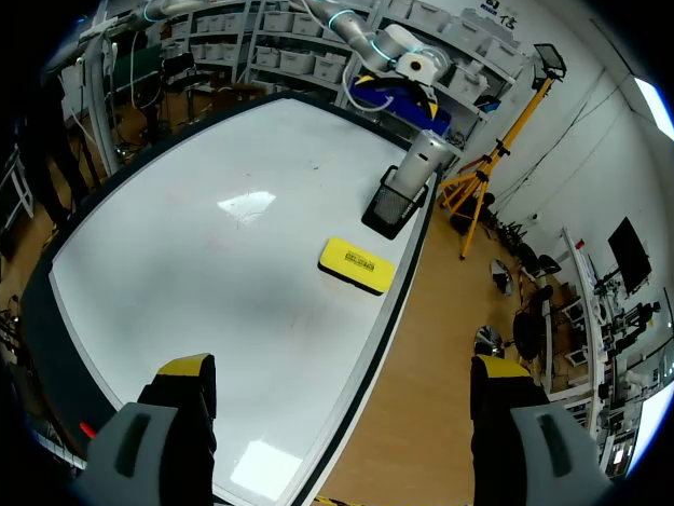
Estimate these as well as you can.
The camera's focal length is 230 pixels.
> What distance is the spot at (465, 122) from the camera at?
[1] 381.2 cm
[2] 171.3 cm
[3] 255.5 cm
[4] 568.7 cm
2
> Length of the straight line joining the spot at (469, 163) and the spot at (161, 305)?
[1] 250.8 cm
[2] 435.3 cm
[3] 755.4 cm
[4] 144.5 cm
1
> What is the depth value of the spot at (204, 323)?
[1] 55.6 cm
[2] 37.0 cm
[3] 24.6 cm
3
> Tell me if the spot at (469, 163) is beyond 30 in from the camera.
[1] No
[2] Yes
2
